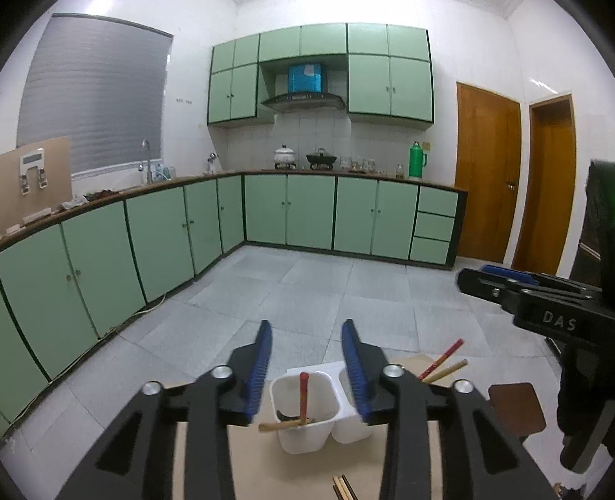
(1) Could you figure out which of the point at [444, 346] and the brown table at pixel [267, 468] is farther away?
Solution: the point at [444, 346]
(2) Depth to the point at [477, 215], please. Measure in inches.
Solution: 86.4 inches
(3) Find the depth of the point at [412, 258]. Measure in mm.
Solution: 2074 millimetres
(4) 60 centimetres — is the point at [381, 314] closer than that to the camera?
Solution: no
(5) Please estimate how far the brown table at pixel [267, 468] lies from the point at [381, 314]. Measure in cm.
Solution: 130.6 centimetres
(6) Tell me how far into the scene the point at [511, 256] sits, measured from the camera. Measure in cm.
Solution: 212.4 centimetres
